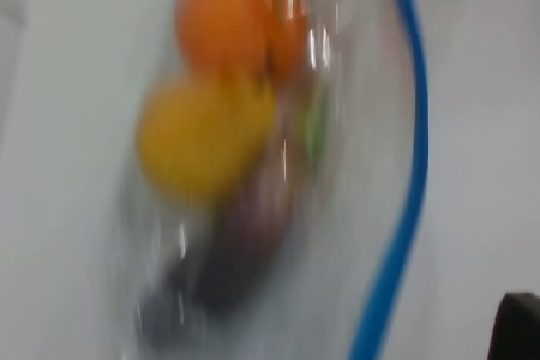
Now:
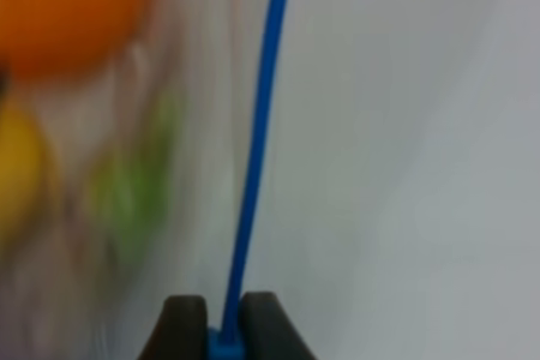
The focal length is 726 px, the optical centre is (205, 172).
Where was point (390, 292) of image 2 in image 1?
[435, 203]
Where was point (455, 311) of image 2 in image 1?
[465, 205]
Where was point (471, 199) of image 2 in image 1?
[467, 159]
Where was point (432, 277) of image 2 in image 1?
[453, 193]
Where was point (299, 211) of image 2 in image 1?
[388, 177]
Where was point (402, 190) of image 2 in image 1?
[436, 159]
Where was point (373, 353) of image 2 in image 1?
[430, 230]
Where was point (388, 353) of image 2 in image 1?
[436, 229]
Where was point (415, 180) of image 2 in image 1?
[442, 155]
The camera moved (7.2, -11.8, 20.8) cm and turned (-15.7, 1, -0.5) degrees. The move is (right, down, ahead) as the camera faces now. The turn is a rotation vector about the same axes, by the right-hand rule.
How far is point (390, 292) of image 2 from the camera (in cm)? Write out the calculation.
Match in image 1: (435, 203)
Lens distortion: small
Without the rotation = (435, 203) rotated by (15.7, -1, 0.5) degrees = (427, 3)
Parallax in y = 3 − 292 = -289 px
Pixels from centre = 3 − 172 = -169 px
Depth = (focal length × move down − pixels from centre × move ahead) ÷ parallax = (726 × (-11.8) − (-169) × 20.8) ÷ (-289) = (-8566.8 − (-3515.2)) ÷ (-289) = -5051.6 ÷ (-289) = 17.5 cm
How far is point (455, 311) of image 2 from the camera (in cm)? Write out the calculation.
Match in image 1: (465, 205)
Lens distortion: small
Without the rotation = (465, 205) rotated by (15.7, -1, 0.5) degrees = (458, 6)
Parallax in y = 6 − 311 = -305 px
Pixels from centre = 6 − 172 = -166 px
Depth = (focal length × move down − pixels from centre × move ahead) ÷ parallax = (726 × (-11.8) − (-166) × 20.8) ÷ (-305) = (-8566.8 − (-3452.8)) ÷ (-305) = -5114 ÷ (-305) = 16.8 cm
